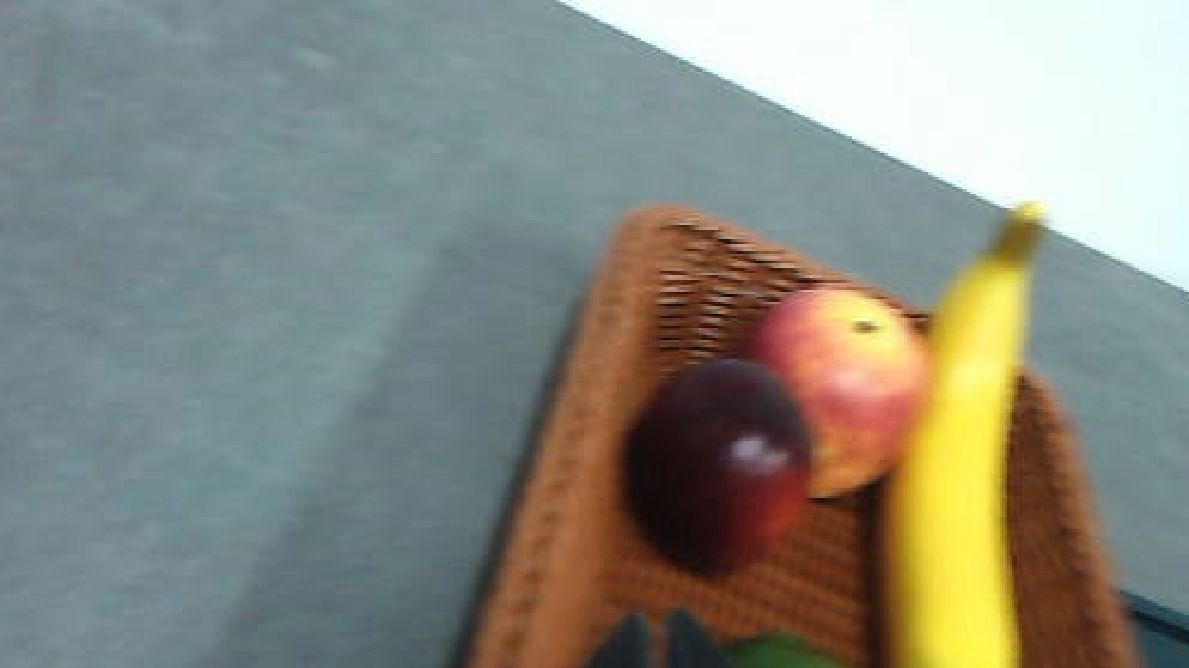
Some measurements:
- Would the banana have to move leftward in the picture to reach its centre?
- Yes.
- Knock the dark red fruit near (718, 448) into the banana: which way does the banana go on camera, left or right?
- Right.
